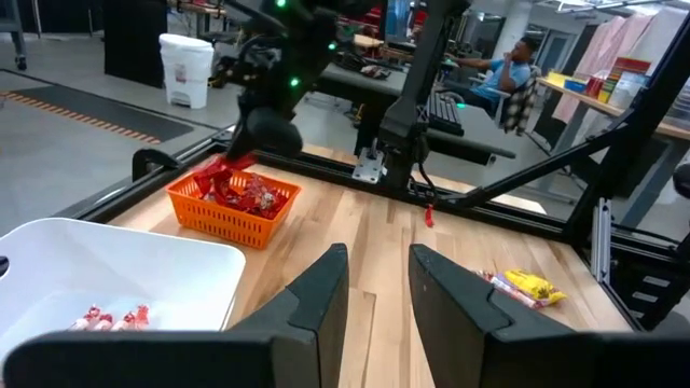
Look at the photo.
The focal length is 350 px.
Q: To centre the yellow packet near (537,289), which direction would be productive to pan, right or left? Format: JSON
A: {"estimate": "right"}
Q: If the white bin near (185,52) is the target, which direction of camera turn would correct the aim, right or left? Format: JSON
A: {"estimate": "left"}
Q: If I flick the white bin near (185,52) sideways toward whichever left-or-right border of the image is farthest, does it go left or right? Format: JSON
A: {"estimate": "right"}
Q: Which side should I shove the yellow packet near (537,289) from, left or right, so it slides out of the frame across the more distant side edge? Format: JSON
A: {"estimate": "right"}
